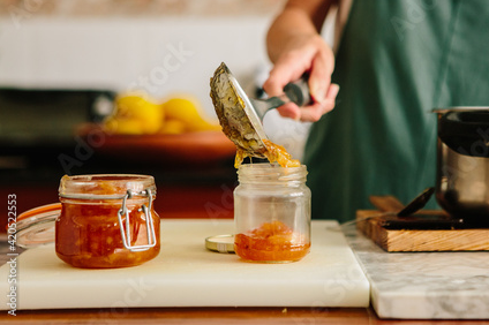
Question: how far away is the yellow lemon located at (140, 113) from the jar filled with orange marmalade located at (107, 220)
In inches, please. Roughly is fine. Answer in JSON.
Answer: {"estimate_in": 33}

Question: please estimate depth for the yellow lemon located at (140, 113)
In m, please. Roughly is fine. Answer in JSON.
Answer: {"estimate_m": 1.55}

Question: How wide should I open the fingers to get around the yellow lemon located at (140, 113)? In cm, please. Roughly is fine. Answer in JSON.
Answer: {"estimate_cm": 6}

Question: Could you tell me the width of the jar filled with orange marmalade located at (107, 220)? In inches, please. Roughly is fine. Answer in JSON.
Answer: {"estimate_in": 3}

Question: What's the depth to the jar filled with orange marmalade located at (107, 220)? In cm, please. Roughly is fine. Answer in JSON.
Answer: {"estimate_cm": 72}

